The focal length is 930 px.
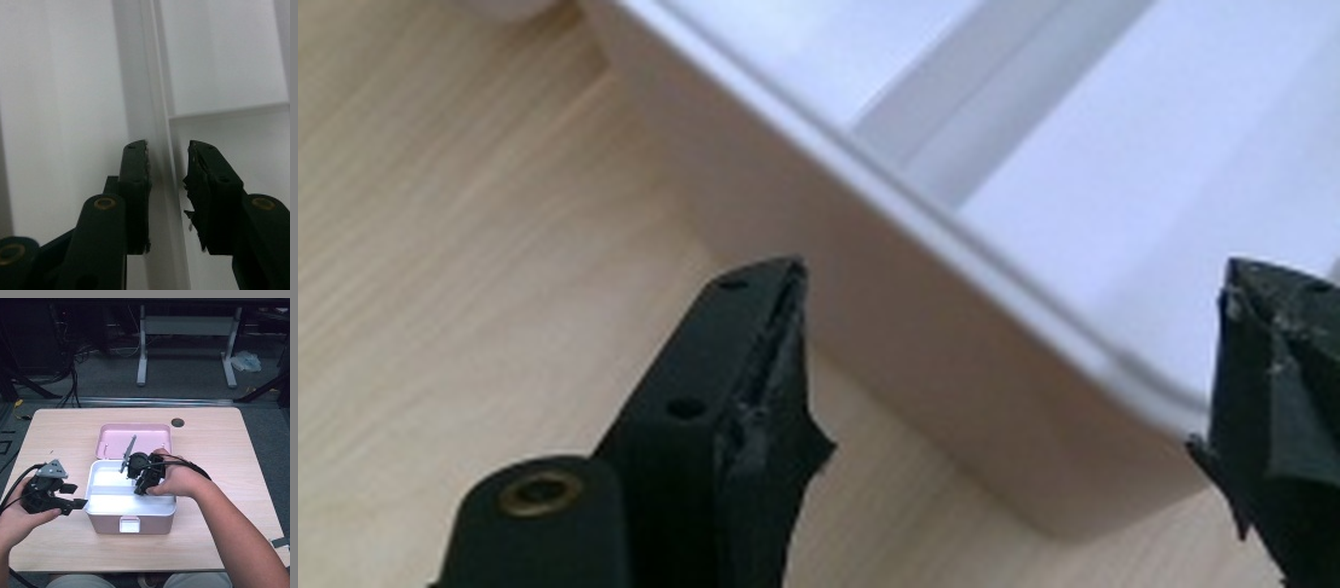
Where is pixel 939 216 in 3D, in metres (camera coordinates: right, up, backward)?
(0.017, 0.011, -0.127)

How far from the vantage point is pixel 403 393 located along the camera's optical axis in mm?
261

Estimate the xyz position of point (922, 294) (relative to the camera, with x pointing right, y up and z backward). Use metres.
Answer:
(0.017, 0.000, -0.146)

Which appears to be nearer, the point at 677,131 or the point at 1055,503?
the point at 677,131

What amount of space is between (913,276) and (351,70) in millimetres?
230

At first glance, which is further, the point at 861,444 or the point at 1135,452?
the point at 861,444

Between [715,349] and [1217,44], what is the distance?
0.449 feet

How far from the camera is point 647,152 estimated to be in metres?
0.282

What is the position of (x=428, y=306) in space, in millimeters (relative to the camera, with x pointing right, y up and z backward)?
(-105, -3, -269)

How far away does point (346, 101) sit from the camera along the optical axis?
296 millimetres

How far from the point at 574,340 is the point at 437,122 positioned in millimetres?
84

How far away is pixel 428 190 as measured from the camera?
0.283 m

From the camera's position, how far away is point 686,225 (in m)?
0.273

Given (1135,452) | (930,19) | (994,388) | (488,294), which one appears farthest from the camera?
(488,294)

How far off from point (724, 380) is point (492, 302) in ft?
0.668

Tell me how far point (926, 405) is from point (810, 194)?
0.081 m

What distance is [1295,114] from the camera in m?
0.169

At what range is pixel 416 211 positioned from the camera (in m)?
0.280

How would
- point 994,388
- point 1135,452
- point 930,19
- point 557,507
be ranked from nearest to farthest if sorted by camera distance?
point 557,507 → point 1135,452 → point 994,388 → point 930,19

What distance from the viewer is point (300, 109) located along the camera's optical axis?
11.65 inches

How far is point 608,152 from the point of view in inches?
11.15

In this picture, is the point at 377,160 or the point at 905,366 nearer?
the point at 905,366

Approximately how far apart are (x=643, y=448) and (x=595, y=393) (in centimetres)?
18.7
